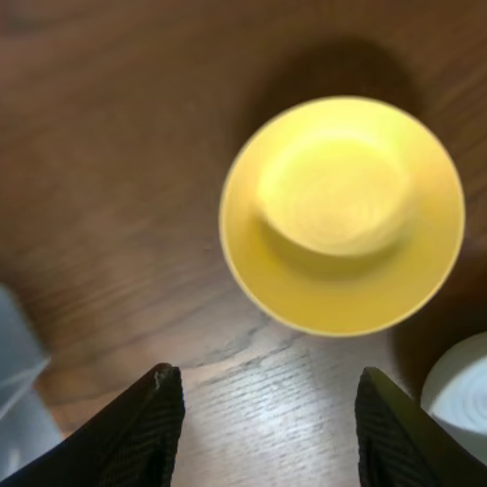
teleop here, will the yellow bowl at (341, 204) fit between the pads at 6 centimetres open?
(A) No
(B) Yes
Answer: A
